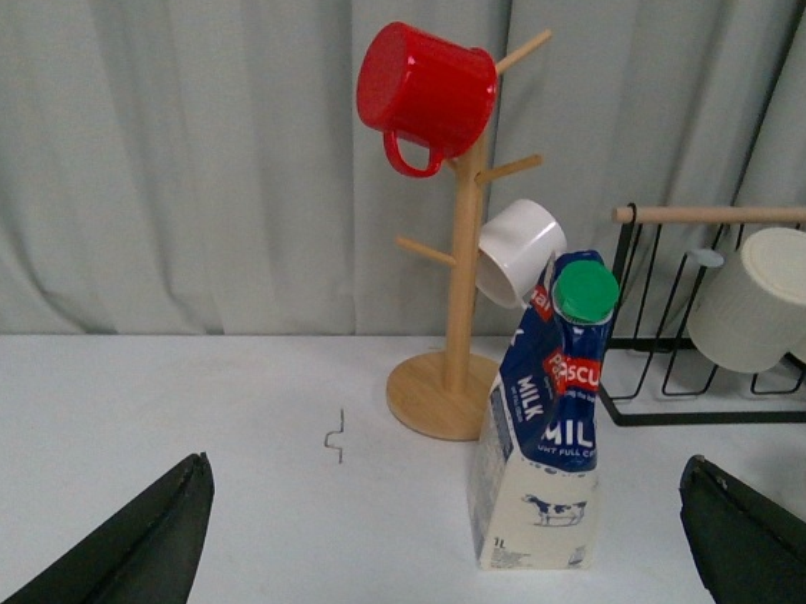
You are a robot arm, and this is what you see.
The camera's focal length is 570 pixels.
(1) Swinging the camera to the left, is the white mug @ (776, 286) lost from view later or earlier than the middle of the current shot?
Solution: earlier
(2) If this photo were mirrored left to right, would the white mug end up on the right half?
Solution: no
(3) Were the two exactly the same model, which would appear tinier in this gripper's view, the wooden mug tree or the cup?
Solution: the wooden mug tree
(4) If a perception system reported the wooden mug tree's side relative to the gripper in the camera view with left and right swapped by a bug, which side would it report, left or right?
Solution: left
